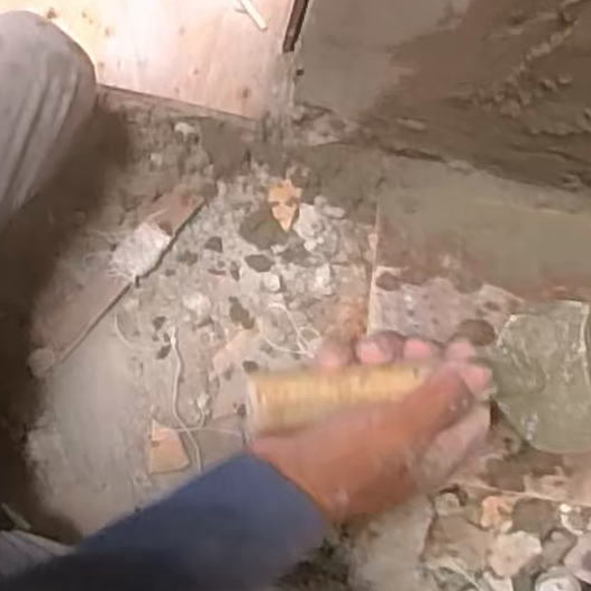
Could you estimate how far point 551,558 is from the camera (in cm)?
78.0

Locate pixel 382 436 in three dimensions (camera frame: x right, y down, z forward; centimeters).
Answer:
(4.2, 7.0, 43.9)

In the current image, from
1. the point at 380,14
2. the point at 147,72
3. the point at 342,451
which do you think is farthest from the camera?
the point at 147,72

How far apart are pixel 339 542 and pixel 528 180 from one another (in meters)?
0.396

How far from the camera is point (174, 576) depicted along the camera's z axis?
41.2 centimetres

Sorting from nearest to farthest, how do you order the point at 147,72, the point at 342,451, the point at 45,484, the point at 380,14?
the point at 342,451 → the point at 380,14 → the point at 45,484 → the point at 147,72

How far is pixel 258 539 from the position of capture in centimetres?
42.5

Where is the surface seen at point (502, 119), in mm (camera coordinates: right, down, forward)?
(170, -149, 713)

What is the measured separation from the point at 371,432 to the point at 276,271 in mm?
373

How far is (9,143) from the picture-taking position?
0.594 m

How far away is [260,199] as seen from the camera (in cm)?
81.2

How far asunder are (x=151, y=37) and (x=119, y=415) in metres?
0.385

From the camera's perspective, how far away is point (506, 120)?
2.347 ft

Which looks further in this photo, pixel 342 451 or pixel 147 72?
pixel 147 72

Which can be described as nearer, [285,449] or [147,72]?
[285,449]

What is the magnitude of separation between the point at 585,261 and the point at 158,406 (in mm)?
418

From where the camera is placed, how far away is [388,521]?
752 mm

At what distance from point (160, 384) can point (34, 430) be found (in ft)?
0.393

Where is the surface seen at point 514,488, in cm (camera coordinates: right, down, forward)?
(18.3, 16.2, 76.8)

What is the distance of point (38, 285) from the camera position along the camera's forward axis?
2.533 ft

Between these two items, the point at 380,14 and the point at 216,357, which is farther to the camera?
the point at 216,357

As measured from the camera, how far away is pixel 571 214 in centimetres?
84.2

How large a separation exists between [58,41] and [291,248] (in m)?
0.299
